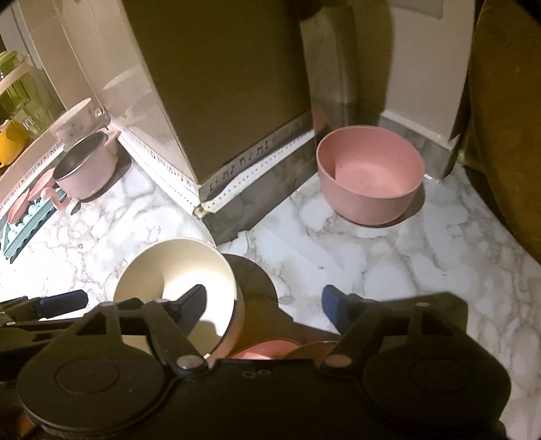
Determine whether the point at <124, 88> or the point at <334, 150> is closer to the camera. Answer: The point at <124, 88>.
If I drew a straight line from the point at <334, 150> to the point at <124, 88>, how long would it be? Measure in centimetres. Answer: 23.3 cm.
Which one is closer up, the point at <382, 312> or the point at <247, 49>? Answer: The point at <382, 312>.
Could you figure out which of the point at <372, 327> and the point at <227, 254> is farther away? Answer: The point at <227, 254>.
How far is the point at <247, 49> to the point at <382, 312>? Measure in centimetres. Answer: 19.8 cm.
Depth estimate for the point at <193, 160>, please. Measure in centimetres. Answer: 19.4 cm.
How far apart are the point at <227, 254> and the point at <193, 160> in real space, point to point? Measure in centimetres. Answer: 10.5 cm.
